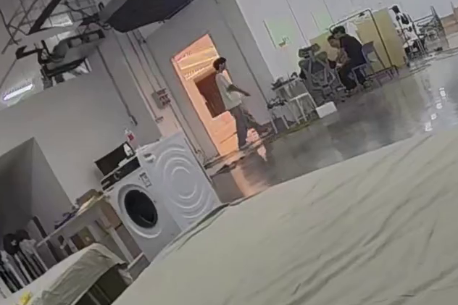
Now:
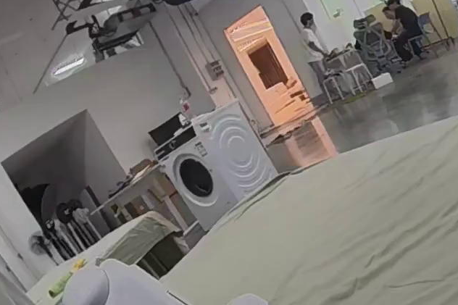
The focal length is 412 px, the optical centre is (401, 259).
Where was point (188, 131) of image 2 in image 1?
[132, 162]
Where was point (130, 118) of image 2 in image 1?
[76, 147]
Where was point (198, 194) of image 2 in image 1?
[142, 225]
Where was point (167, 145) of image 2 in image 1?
[113, 175]
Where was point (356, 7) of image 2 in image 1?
[302, 36]
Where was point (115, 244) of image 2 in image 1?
[61, 276]
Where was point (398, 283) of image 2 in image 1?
out of view
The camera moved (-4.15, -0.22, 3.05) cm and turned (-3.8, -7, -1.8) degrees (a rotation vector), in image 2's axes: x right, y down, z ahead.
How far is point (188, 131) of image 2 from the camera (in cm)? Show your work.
Match in image 1: (132, 162)
Lens distortion: too large to triangulate
Depth by eye ≈ 268.3 cm
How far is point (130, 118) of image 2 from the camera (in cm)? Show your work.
Match in image 1: (76, 147)
Lens distortion: too large to triangulate
Depth by eye ≈ 619.2 cm
